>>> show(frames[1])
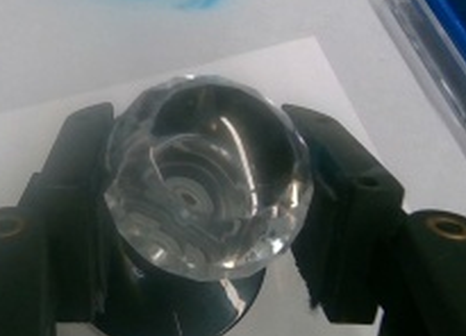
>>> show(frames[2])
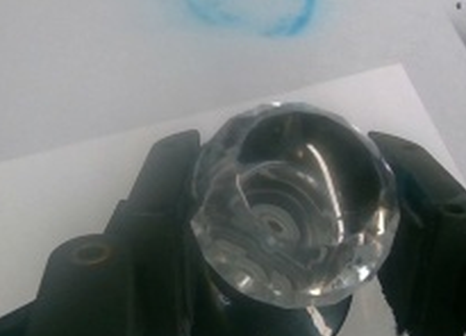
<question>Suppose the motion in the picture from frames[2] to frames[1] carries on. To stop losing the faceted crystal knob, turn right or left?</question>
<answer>left</answer>
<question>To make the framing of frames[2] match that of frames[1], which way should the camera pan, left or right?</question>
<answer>right</answer>
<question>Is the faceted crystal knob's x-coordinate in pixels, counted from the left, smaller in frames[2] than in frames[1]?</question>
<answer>no</answer>
